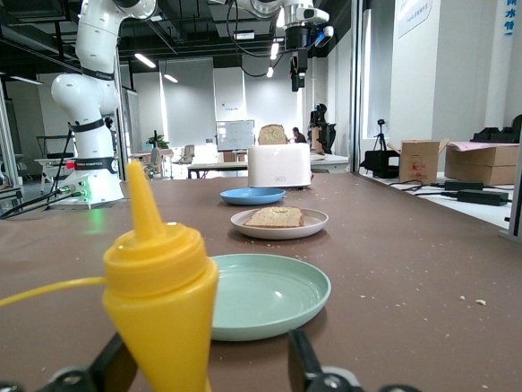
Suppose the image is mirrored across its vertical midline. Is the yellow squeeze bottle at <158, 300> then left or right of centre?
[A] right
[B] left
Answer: A
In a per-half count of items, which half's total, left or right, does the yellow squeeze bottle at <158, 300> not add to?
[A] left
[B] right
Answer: B
